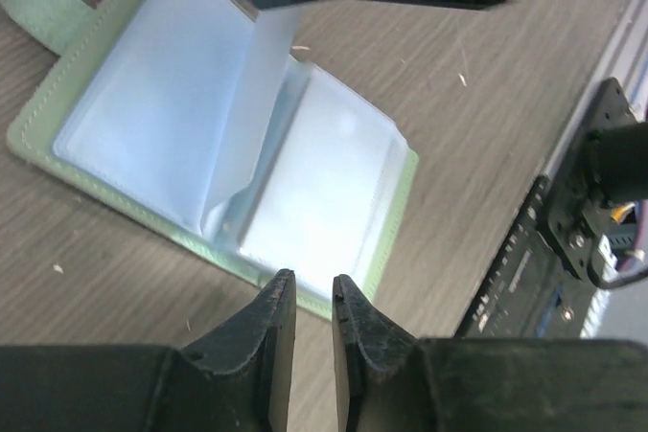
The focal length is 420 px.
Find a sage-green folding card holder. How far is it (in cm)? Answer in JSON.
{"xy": [207, 133], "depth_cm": 16.1}
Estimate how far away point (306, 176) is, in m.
0.179
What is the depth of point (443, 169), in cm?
25.2
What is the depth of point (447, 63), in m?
0.263
